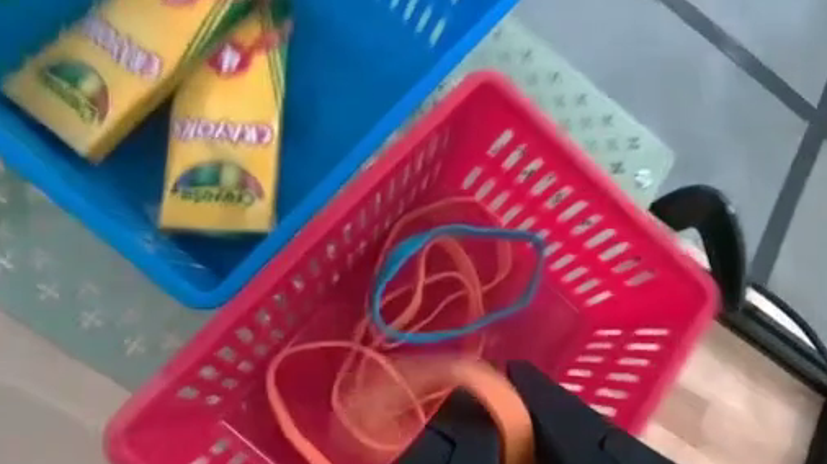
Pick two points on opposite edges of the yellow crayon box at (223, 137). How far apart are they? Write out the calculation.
True size ≈ 7.0 cm
Edges: (216, 233), (231, 34)
Apparent size = sqrt((231 - 216)^2 + (233 - 34)^2) = 200 px
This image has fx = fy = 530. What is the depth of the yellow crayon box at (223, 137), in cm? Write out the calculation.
Depth = focal length * true size / apparent size = 530 * 7.0 / 200 = 18.6 cm
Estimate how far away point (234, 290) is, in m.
0.136
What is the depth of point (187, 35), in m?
0.169
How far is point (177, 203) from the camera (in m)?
0.172
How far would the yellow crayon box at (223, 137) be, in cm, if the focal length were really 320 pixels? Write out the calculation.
Depth = focal length * true size / apparent size = 320 * 7.0 / 200 = 11.2 cm
